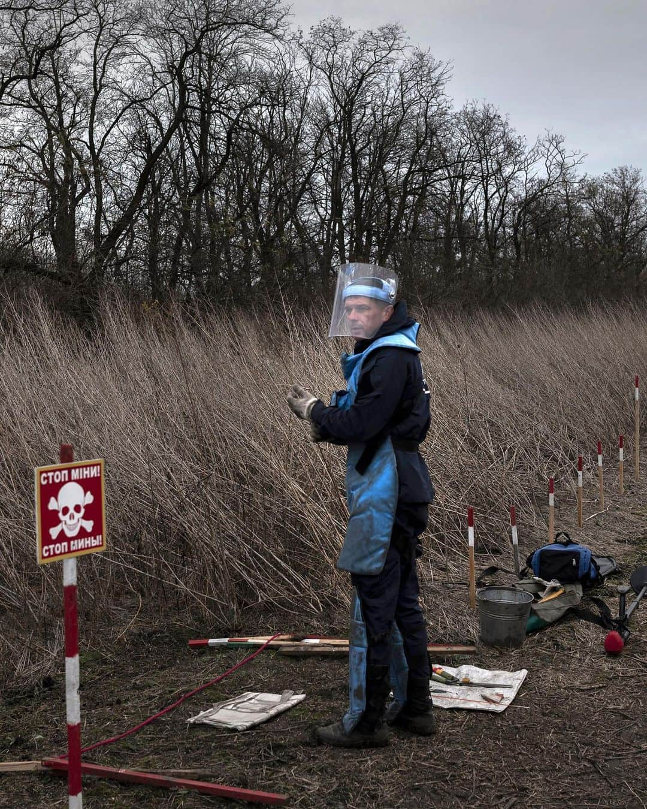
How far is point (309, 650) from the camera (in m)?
4.08
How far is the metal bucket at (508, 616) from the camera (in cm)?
422.7
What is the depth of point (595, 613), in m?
4.55
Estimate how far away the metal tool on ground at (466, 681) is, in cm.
378.9
